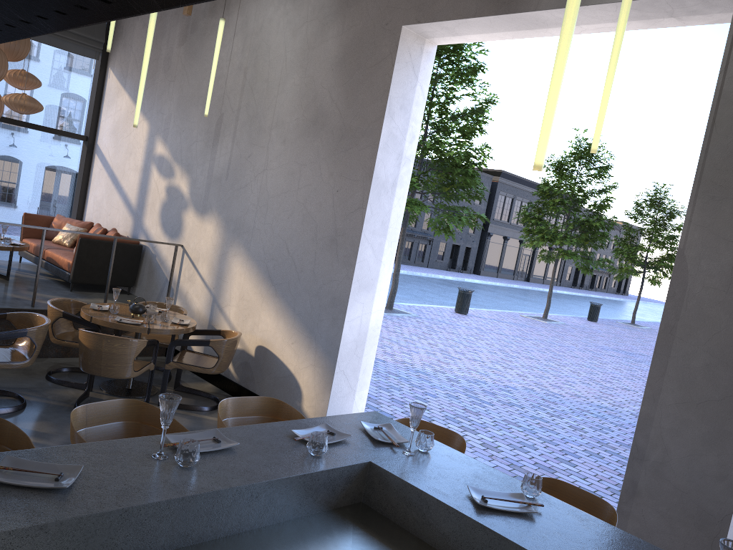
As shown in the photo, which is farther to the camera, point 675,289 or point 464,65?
point 464,65

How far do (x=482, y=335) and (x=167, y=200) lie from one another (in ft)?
31.2

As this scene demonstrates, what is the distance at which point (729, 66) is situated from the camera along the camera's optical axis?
3677mm

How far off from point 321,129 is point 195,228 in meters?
2.35

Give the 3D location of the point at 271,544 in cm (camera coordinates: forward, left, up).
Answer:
(221, 33, -94)

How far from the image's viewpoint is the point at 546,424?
27.5 feet

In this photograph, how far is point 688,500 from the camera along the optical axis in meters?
3.64

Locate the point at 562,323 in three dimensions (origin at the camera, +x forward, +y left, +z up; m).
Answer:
(22.60, -7.00, -1.72)

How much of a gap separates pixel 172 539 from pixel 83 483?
0.33 metres

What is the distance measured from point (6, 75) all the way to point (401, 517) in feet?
26.2

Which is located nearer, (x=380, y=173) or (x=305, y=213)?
(x=380, y=173)

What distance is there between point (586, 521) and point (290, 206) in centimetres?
453

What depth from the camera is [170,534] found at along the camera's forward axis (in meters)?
2.04

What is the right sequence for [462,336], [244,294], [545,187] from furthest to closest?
1. [545,187]
2. [462,336]
3. [244,294]

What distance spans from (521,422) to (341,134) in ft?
14.9

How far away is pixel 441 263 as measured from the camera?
44.5 meters

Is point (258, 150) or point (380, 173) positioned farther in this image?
point (258, 150)

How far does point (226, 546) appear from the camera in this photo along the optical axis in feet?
7.03

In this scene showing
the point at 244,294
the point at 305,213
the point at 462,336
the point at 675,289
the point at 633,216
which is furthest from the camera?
the point at 633,216

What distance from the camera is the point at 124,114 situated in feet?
30.2

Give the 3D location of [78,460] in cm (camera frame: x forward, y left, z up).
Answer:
(216, 98, -63)

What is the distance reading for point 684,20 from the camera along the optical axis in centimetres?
425

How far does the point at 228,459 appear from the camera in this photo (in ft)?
7.90
